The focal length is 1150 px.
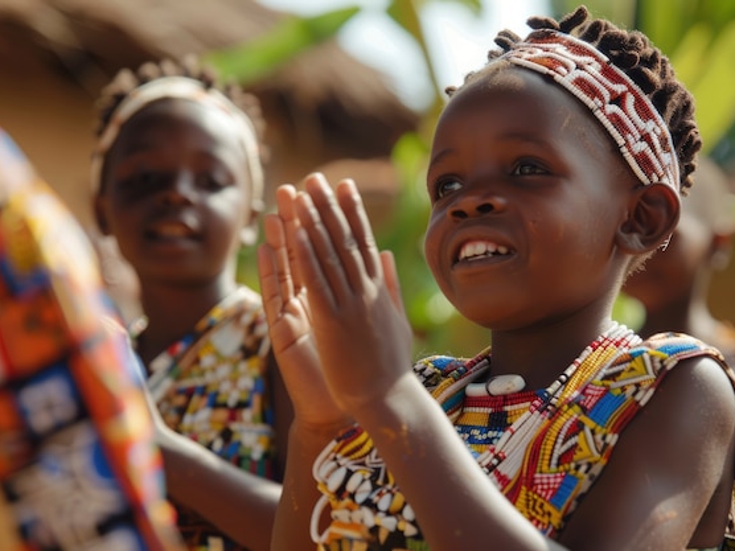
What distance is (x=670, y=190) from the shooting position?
81.3 inches

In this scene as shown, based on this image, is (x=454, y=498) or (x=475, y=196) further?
(x=475, y=196)

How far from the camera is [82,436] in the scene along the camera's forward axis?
1143mm

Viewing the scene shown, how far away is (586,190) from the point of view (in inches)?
77.3

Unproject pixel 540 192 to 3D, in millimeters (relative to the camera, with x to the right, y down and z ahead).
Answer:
(288, -139, 1918)

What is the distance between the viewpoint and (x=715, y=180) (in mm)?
4566

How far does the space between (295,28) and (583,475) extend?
487cm

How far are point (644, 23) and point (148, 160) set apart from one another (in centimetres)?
449

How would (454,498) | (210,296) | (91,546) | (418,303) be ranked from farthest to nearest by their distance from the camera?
(418,303)
(210,296)
(454,498)
(91,546)

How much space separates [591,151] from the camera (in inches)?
78.3

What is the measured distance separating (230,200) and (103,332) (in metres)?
2.06

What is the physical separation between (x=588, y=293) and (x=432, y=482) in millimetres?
567

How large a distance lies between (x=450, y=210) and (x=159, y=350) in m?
1.48

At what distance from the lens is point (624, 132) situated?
6.64 feet

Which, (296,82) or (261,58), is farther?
(296,82)

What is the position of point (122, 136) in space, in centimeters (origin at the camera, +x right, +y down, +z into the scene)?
(-71, -40, 333)

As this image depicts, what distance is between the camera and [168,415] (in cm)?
295

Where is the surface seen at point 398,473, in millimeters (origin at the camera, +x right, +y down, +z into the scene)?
(43, 275, 1598)

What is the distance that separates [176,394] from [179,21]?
224 inches

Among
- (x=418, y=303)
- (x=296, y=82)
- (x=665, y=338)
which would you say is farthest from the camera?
(x=296, y=82)

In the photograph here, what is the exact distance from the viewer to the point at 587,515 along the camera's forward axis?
171cm

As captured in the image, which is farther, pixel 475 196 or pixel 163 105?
pixel 163 105

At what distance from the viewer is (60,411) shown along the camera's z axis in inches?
44.8
